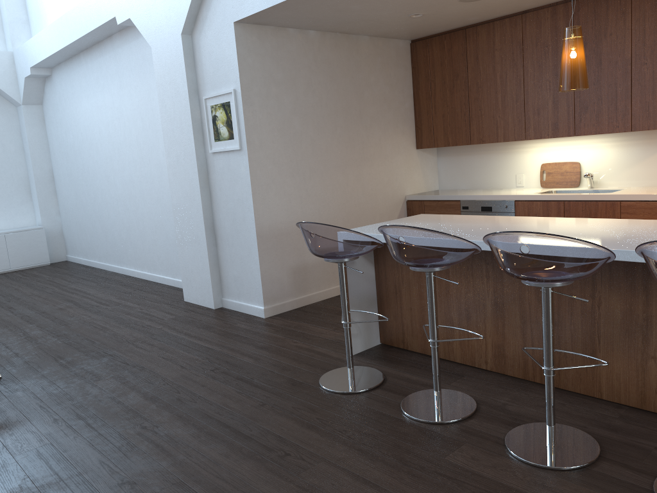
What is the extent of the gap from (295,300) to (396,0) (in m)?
2.67

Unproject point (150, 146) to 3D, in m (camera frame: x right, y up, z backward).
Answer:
(-2.05, 1.15, -6.56)

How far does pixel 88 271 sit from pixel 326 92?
487 cm

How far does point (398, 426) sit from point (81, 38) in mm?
6191

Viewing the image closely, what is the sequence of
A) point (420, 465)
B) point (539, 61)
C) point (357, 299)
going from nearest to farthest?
point (420, 465) < point (357, 299) < point (539, 61)

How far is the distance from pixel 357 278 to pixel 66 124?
6459 millimetres

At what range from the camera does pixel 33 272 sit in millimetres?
8581

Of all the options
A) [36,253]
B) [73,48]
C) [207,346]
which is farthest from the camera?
[36,253]

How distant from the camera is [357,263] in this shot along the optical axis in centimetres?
389

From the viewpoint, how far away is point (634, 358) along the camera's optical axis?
2.79m

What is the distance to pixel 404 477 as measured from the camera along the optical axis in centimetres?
242

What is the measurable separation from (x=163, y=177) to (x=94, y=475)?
430 centimetres

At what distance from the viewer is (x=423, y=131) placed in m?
6.17

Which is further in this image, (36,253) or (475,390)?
(36,253)

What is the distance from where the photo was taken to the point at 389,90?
594cm

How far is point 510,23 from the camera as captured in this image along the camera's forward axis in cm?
524

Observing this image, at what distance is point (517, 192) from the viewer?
548cm

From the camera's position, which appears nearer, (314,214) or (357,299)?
(357,299)

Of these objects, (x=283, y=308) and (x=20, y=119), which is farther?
(x=20, y=119)

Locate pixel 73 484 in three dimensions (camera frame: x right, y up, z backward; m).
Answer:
(-1.16, -1.08, -2.58)

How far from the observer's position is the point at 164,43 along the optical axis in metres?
5.32

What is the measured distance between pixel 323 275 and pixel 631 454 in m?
3.38

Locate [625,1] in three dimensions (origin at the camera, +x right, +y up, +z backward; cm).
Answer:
(235, 194, -451)
